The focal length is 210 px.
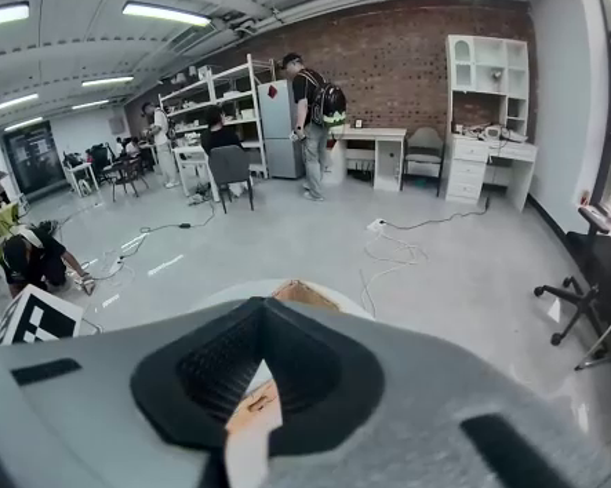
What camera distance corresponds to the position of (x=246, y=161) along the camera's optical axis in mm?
1980

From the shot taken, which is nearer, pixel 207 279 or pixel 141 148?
pixel 207 279

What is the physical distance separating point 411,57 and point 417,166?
4.875 ft

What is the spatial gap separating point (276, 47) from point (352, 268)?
141.09 inches

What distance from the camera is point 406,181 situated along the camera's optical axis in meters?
2.941

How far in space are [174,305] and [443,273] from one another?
1902mm

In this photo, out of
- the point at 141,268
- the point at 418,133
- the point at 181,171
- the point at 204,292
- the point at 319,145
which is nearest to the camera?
the point at 204,292

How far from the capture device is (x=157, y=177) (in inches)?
163.19

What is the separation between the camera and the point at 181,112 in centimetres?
338.2

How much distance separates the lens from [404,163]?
2.597 m

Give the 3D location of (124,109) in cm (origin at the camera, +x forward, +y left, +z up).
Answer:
(402.3, 550.8, 397.6)

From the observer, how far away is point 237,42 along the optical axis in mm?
2539

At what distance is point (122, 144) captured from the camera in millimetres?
4182

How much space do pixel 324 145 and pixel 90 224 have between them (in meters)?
3.720

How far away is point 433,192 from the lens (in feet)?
8.425

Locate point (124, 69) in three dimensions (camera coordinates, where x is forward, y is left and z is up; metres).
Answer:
(2.703, 4.290, 4.106)

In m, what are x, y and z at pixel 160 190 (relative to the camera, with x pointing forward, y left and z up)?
(3.288, 2.755, 0.931)

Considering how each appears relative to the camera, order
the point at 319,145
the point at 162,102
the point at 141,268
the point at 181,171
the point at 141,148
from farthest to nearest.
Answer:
the point at 141,148 → the point at 162,102 → the point at 181,171 → the point at 319,145 → the point at 141,268

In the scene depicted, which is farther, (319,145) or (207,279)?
(319,145)

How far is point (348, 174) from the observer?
3.319 m

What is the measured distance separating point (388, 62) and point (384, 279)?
2775 millimetres

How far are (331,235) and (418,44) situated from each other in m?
2.722

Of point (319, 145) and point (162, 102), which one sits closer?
point (319, 145)
